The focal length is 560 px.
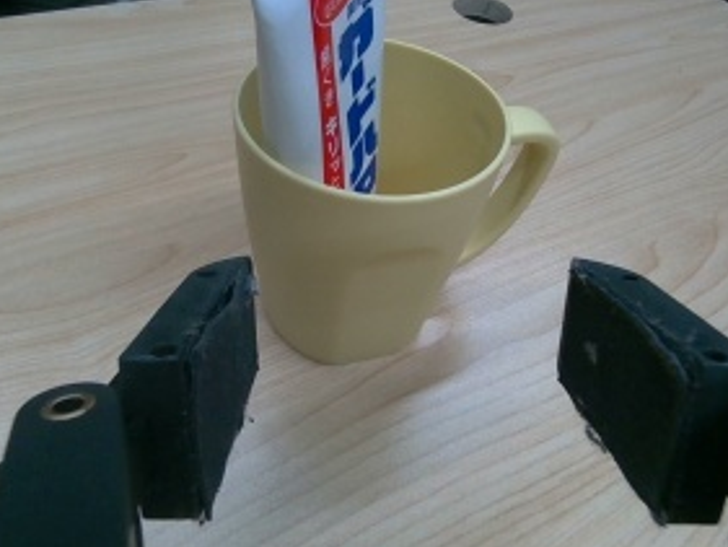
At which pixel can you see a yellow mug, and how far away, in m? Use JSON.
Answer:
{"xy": [376, 234], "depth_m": 0.160}

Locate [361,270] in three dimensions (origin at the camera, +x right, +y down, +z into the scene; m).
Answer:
(-0.001, -0.001, 0.175)

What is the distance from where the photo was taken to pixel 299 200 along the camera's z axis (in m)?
0.155

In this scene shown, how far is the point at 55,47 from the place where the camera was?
34.5 centimetres

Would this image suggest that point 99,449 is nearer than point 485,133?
Yes

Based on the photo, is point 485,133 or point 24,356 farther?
point 24,356

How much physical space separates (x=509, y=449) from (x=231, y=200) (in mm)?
173

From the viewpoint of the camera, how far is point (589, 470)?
21.7 cm

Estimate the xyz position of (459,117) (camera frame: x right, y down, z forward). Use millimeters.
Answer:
(35, -56, 203)

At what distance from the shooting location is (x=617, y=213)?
0.314 metres

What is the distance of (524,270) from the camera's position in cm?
27.8

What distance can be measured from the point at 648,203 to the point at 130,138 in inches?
11.54

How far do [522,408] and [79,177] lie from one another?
0.236 meters

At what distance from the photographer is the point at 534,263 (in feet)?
0.926

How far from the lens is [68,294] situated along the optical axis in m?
0.234

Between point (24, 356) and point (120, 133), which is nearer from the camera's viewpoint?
point (24, 356)

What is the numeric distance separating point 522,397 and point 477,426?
25mm

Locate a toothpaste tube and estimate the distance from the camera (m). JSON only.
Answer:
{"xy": [322, 60], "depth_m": 0.133}

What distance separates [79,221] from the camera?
0.260 meters
